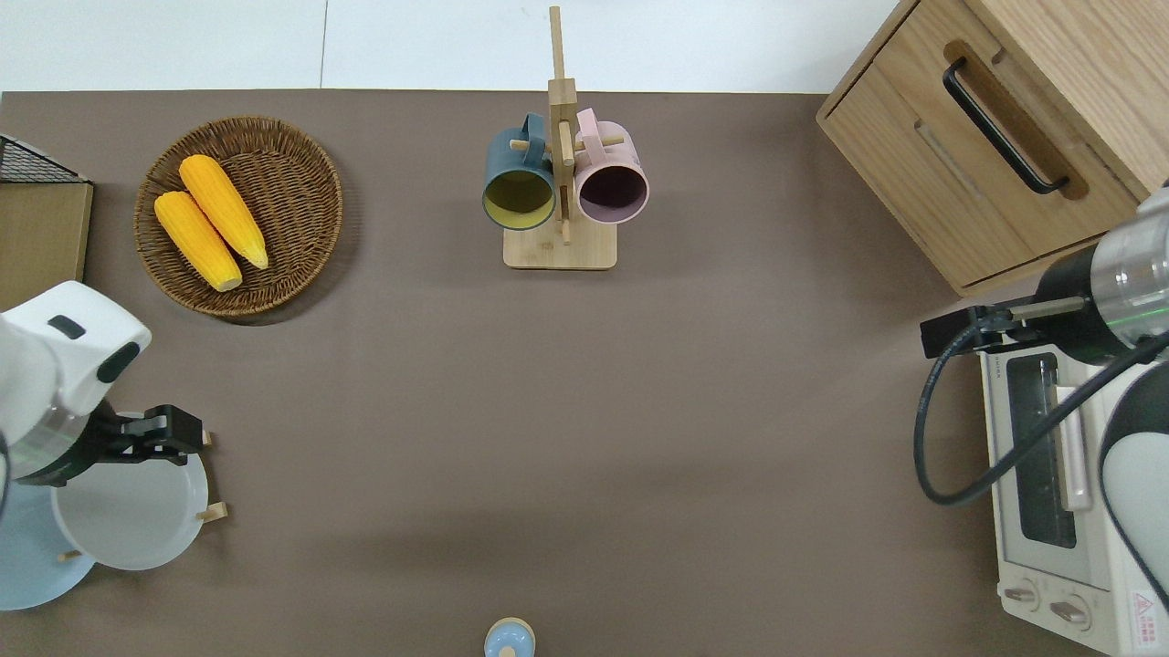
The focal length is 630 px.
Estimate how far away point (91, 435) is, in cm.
43.0
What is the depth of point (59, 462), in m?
0.41
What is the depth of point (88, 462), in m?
0.44
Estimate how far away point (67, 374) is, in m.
0.38
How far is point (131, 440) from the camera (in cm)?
47.7
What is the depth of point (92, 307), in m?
0.41
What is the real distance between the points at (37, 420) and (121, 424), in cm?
11.1
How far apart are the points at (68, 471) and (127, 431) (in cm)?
5.0
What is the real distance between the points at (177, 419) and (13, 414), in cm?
15.0
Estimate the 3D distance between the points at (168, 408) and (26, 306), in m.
0.12
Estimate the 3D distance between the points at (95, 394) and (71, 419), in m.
0.02
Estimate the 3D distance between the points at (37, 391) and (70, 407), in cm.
3.1
